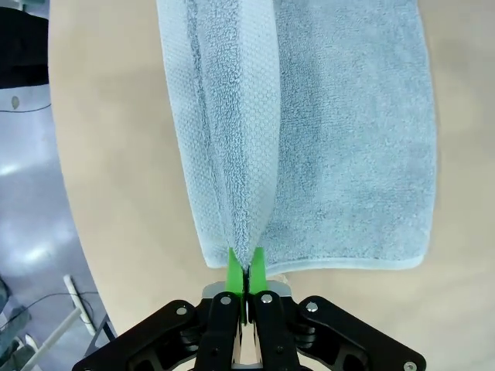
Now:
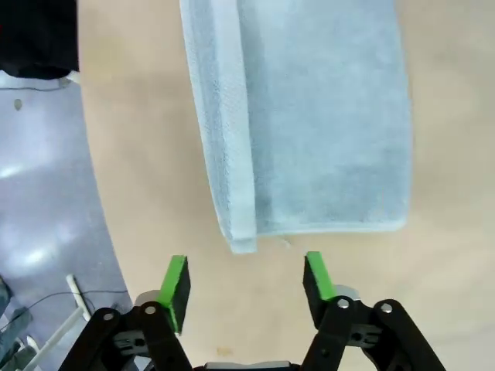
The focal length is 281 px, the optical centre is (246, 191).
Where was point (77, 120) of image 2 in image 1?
hidden
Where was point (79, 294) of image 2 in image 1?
[76, 294]
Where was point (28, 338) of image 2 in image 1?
[26, 337]
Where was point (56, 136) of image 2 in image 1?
[53, 135]
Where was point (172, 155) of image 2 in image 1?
[149, 174]
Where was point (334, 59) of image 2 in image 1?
[348, 58]
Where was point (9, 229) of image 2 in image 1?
[7, 229]
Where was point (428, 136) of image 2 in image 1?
[456, 155]
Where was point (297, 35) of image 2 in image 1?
[301, 27]
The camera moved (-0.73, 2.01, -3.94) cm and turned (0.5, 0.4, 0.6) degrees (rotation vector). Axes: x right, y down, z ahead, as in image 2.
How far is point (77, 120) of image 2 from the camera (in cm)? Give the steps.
Match in image 1: hidden, so can't triangulate
Depth by eye ≈ 119.5 cm
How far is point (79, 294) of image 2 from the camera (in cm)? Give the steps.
Match in image 1: (76, 294)
Lens distortion: too large to triangulate
Depth by eye ≈ 153.8 cm
